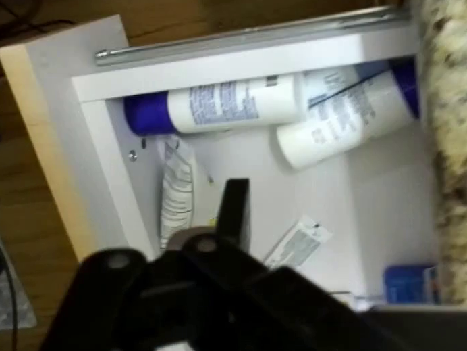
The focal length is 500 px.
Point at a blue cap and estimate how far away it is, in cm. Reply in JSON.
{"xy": [146, 108], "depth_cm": 29.5}
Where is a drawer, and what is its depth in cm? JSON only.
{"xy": [104, 78], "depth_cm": 27.5}
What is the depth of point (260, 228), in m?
0.368
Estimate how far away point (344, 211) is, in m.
0.353
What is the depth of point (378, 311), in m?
0.099
